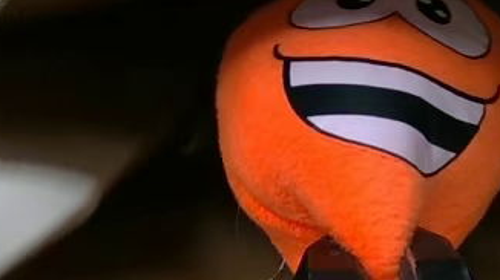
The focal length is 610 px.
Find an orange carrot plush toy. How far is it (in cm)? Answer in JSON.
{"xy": [373, 97], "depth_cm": 10.3}
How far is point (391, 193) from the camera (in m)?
0.093
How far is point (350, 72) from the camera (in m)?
0.105
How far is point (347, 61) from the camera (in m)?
0.107
